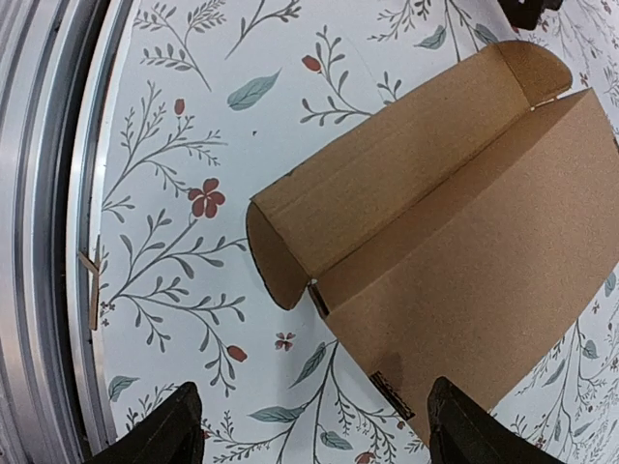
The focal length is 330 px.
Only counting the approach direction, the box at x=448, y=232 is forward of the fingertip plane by 3.9 cm.
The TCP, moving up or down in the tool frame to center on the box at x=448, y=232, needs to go 3.9 cm up.
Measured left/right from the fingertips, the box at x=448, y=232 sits 4.9 cm to the right.
